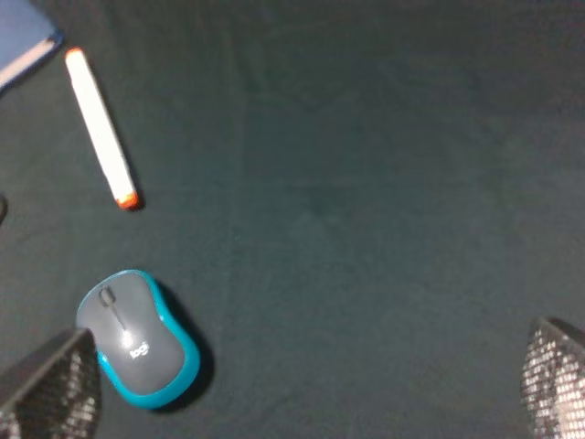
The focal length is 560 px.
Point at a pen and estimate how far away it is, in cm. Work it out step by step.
Pixel: (101, 128)
Edge pixels: (89, 133), (114, 124)
Apparent size = √((114 − 89)² + (133 − 124)²) = 27 px
Physical size ≈ 2.1 cm
Distance from the camera = focal length × physical size ÷ apparent size = 560 × 2.1 ÷ 27 = 43.6 cm
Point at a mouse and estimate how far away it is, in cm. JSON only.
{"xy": [138, 337], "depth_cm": 35.2}
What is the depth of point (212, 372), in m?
0.376
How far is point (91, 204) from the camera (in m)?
0.425
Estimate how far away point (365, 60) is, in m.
0.466
